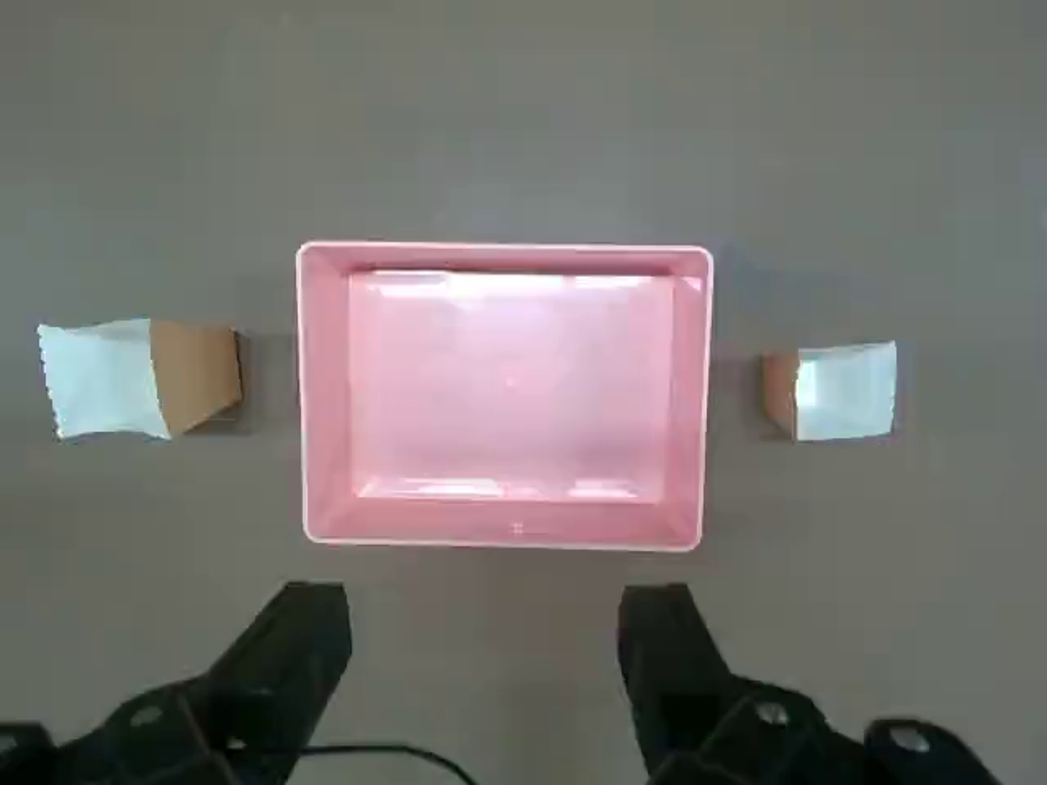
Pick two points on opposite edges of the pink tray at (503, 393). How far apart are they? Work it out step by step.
Physical span ≈ 32.2 cm
Opposite edges: (302, 391), (706, 399)
Span in pixels = √((706 - 302)² + (399 - 391)²) = 404 px
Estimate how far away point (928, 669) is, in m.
0.614
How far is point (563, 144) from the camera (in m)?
0.568
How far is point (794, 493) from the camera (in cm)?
59.9
